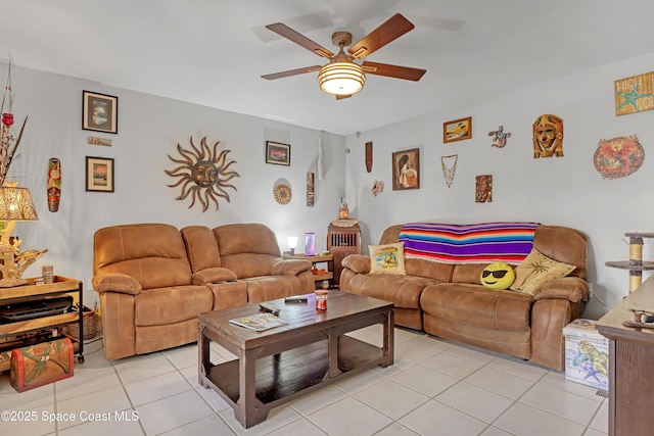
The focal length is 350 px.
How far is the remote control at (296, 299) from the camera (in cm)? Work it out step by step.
Opposite edges: (284, 299), (308, 298)
Actual size across the line of sight ≈ 18.5 cm
Size in the image = √((308 − 284)² + (299 − 298)²) = 24 px
Depth = focal length × actual size / size in the image = 350 × 18.5 / 24 = 269.8 cm
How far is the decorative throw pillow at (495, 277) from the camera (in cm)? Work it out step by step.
Opposite edges: (480, 275), (515, 275)
Actual size across the line of sight ≈ 31.9 cm
Size in the image = 515 − 480 = 35 px
Depth = focal length × actual size / size in the image = 350 × 31.9 / 35 = 319.0 cm
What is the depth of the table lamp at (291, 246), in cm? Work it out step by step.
Opposite edges: (292, 236), (292, 255)
Actual size across the line of sight ≈ 26.4 cm
Size in the image = 255 − 236 = 19 px
Depth = focal length × actual size / size in the image = 350 × 26.4 / 19 = 486.3 cm
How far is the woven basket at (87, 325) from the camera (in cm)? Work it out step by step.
Opposite edges: (63, 331), (98, 331)
Actual size across the line of sight ≈ 31.5 cm
Size in the image = 98 − 63 = 35 px
Depth = focal length × actual size / size in the image = 350 × 31.5 / 35 = 315.0 cm
